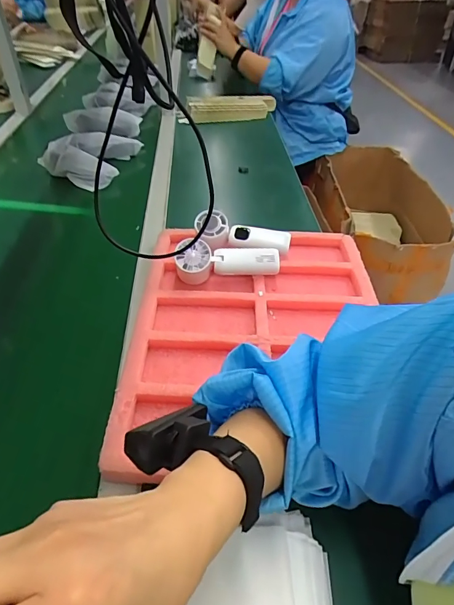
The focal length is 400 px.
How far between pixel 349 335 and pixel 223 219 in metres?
0.35

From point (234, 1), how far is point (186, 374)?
2.14 meters

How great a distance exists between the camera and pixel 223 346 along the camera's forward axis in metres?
0.51

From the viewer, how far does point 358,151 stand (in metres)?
1.51

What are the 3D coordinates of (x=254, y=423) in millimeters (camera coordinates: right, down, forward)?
(23, 98, 320)

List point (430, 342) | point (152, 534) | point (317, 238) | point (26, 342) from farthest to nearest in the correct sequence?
point (26, 342) > point (317, 238) > point (430, 342) > point (152, 534)

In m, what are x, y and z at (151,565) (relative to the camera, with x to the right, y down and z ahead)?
(-0.036, 0.127, 0.192)

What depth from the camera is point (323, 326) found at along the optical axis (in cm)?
56.5

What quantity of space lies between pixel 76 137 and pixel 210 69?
0.59m

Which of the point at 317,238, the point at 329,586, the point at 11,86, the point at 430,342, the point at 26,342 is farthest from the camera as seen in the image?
the point at 11,86

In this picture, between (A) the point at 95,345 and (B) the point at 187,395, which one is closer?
(B) the point at 187,395

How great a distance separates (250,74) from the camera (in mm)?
1307

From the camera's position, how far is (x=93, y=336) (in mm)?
855

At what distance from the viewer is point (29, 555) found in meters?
0.17

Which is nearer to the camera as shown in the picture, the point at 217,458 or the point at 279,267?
the point at 217,458

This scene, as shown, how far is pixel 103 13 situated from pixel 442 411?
2.25m

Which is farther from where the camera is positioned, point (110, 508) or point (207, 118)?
point (207, 118)

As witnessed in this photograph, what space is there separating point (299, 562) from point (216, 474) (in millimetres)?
162

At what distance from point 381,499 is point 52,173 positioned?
0.88 m

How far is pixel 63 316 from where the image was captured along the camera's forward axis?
2.714ft

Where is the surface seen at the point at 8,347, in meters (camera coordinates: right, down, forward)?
(-0.445, 0.092, 0.809)

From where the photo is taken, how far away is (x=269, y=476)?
309 millimetres

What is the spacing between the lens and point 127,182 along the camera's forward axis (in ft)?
3.00
